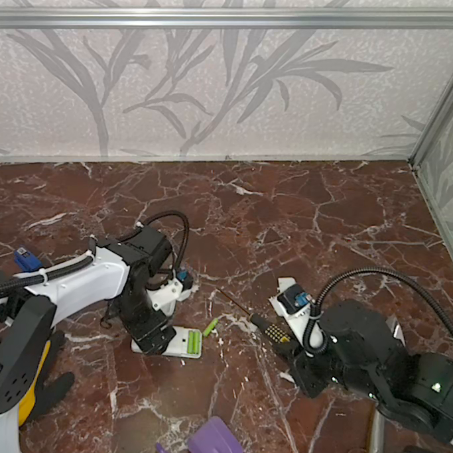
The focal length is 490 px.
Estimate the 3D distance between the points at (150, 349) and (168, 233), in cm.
33.5
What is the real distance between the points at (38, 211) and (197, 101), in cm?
46.0
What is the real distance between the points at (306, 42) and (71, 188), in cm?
63.5
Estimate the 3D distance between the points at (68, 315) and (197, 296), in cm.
45.3
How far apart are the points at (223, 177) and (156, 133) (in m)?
0.201
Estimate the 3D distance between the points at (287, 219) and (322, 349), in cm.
49.8
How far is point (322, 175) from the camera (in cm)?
122.6
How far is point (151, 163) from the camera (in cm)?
125.1
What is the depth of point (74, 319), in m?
0.964
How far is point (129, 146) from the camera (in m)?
1.268
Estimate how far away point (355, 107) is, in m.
1.178
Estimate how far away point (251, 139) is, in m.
1.250
